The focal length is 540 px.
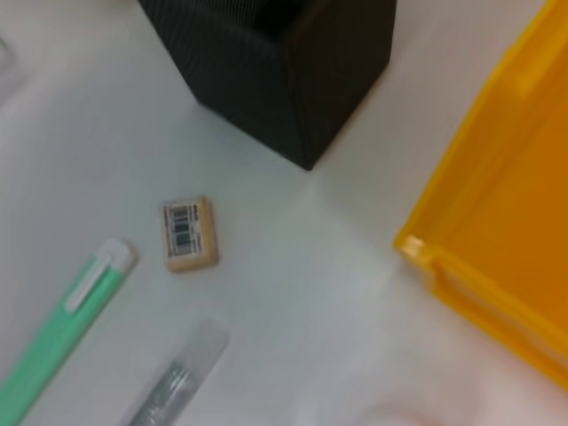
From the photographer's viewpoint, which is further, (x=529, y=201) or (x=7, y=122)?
(x=7, y=122)

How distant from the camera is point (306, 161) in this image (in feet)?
0.794

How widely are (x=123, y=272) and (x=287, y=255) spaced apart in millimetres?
76

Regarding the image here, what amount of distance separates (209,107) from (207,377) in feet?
0.414

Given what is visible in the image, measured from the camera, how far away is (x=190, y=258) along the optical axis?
0.772 feet

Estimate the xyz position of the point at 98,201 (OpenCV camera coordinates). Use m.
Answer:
(-0.093, -0.006, 0.261)

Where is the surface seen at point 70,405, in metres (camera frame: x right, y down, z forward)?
(-0.095, 0.082, 0.234)

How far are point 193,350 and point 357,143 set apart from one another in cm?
12.0

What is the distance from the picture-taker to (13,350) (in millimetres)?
244

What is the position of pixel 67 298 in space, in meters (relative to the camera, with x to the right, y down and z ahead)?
(-0.102, 0.039, 0.248)

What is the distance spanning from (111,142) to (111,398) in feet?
0.399

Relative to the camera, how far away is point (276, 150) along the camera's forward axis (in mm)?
253

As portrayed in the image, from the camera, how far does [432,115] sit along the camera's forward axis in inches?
9.99

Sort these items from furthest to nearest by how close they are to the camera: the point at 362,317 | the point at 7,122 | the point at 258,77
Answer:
the point at 7,122, the point at 362,317, the point at 258,77

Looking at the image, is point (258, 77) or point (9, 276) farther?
point (9, 276)

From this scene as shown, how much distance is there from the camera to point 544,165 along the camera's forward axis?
240 millimetres

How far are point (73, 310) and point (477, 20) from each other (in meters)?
0.236

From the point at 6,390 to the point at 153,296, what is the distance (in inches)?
2.91

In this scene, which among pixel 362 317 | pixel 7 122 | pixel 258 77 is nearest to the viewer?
pixel 258 77

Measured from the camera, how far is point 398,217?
0.241 meters

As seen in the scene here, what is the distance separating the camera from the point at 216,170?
0.848 feet

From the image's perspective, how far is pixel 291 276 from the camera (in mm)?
239
